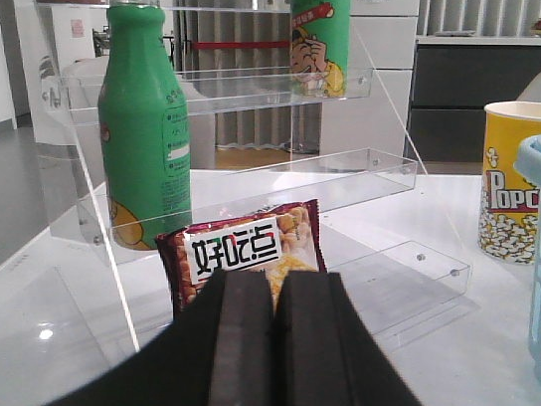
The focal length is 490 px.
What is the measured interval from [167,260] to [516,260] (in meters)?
0.432

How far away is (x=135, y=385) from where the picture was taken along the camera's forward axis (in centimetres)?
6.7

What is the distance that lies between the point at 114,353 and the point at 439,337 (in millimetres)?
288

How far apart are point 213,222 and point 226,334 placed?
0.285 m

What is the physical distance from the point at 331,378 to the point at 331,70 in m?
0.486

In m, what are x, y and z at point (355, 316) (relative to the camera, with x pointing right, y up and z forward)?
(0.017, -0.022, 0.095)

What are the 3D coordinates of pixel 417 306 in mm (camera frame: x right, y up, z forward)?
(148, -105, 495)

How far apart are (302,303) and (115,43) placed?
0.302 metres

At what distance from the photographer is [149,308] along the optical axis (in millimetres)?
491

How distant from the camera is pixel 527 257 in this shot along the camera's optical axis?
0.573m

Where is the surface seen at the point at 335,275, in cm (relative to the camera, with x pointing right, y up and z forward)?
(1.5, -1.7, 11.4)

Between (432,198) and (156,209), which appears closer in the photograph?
(156,209)

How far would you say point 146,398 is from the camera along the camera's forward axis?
0.213 ft

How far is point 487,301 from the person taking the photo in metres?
0.505

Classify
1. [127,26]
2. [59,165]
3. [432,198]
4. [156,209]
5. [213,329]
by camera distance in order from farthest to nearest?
[432,198] > [59,165] > [156,209] > [127,26] > [213,329]

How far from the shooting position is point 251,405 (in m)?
0.071

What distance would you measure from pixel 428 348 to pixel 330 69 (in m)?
0.298

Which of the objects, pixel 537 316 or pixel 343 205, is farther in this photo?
pixel 343 205

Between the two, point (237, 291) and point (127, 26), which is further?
point (127, 26)

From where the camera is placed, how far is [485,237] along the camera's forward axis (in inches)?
23.76

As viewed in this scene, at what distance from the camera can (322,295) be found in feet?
0.335

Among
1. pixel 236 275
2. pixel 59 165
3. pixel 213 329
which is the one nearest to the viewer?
pixel 213 329

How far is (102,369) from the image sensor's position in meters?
0.404
